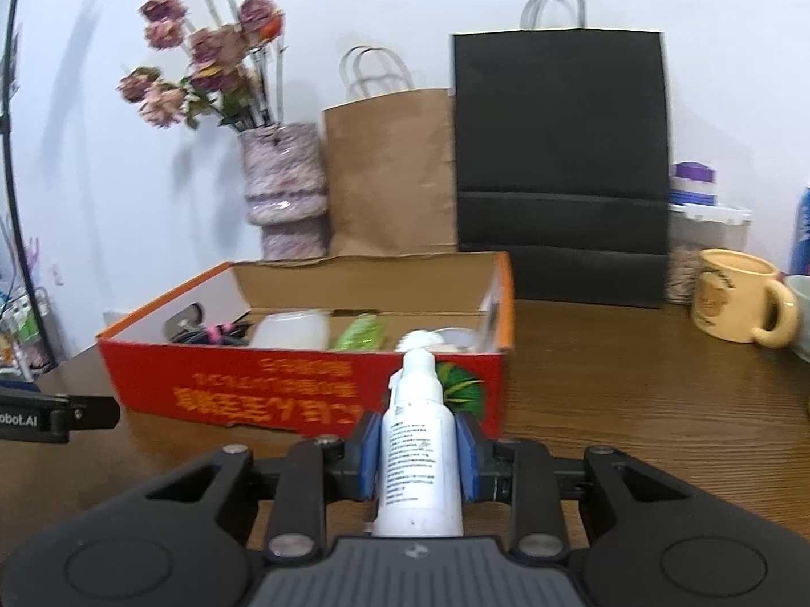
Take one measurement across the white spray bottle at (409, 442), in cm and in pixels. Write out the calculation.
True span ≈ 2.1 cm
Edges: (381, 442), (456, 442)
Span in the image = 456 - 381 = 75 px
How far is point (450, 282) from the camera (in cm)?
45.7
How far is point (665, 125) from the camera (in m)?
0.38
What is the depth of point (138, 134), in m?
0.80
